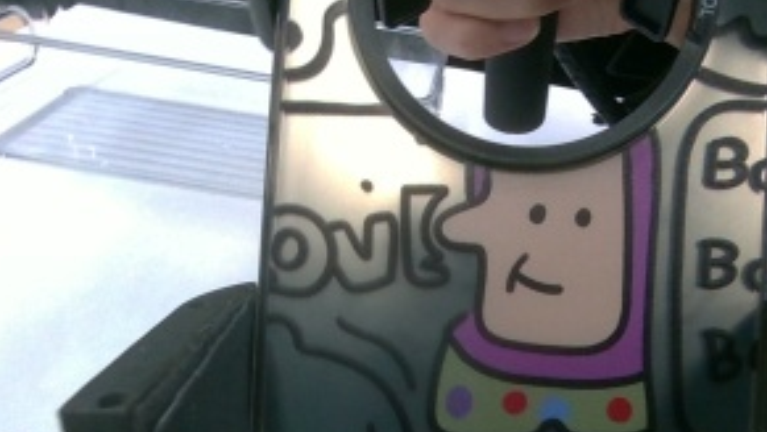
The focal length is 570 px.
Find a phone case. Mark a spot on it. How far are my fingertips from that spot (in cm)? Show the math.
Where the fingertips would meet: pixel (492, 315), depth ≈ 11.4 cm
Phone case: pixel (507, 425), depth ≈ 7.8 cm
Ahead = object depth - fingertip depth = 7.8 - 11.4 = -3.6 cm
Right of the fingertips ≈ -0.1 cm
Down from the fingertips ≈ 1.3 cm
Straight-line distance = sqrt(ahead^2 + right^2 + down^2) = sqrt((-3.6)^2 + (-0.1)^2 + 1.3^2) = 3.8 cm
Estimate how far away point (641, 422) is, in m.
0.078
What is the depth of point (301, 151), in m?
0.079
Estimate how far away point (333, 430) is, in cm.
7.8
